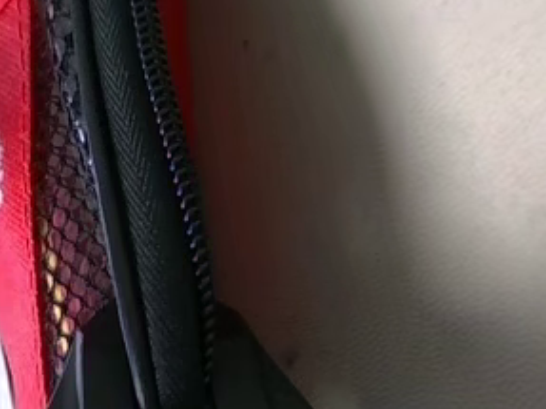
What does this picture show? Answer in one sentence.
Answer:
It is a close-up of a red and black fabric item with mesh and a zipper, next to a pale, lightly textured surface.
Looking at this photo, is the spot at pixel (349,52) or the spot at pixel (166,371) farther from where the picture was taken?
Answer:
The spot at pixel (349,52)
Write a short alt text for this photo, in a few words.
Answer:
Close-up of zippered red and black fabric
depth of the black zipper edging at (147,263)
Report lengths in meters.
Answer:
0.096 m
How long would a straight line from the spot at pixel (349,52) to the black zipper edging at (147,263) be, in meters?
Answer:
0.050 m
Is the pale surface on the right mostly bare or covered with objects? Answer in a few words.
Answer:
Mostly bare
Guess how far the spot at pixel (371,136) is from the lens. Report lengths in meters.
Answer:
0.122 m
